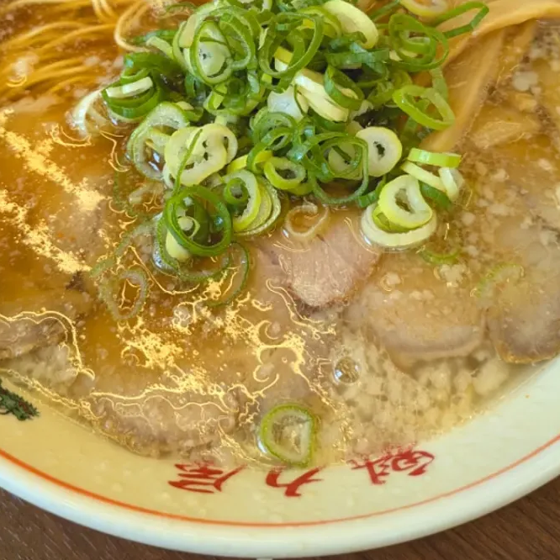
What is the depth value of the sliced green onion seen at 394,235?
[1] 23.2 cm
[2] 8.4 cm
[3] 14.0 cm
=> [1] 23.2 cm
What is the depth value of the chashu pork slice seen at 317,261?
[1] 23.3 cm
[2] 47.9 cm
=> [1] 23.3 cm
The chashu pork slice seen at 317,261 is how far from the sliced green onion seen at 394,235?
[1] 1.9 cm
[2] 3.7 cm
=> [1] 1.9 cm
